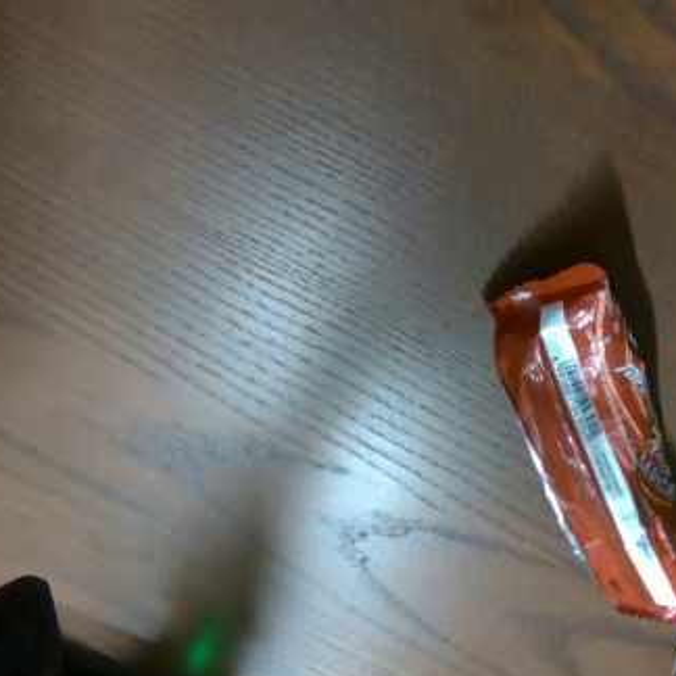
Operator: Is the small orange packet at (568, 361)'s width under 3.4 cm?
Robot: No.
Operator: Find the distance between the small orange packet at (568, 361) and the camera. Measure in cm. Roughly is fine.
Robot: ~23 cm.
